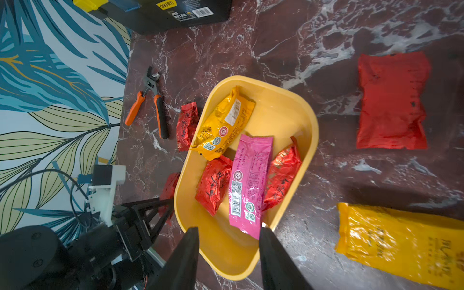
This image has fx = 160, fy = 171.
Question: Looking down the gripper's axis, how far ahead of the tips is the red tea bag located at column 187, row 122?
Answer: 23.9 cm

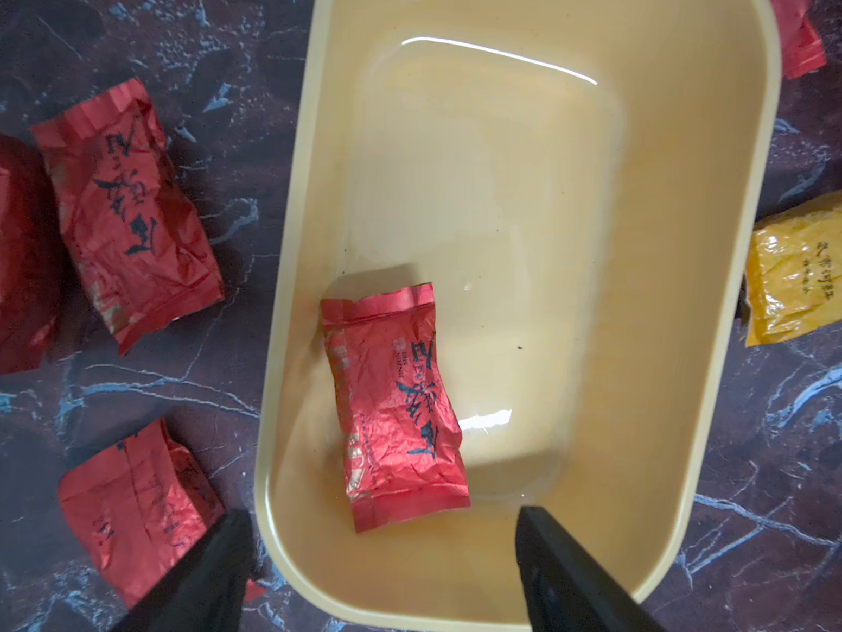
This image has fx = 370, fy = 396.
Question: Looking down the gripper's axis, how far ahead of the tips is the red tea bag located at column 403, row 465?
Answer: 5.1 cm

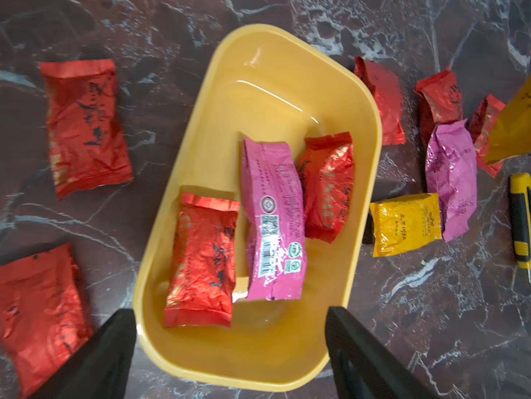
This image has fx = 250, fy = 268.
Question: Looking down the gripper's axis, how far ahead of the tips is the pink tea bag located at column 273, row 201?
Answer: 12.0 cm

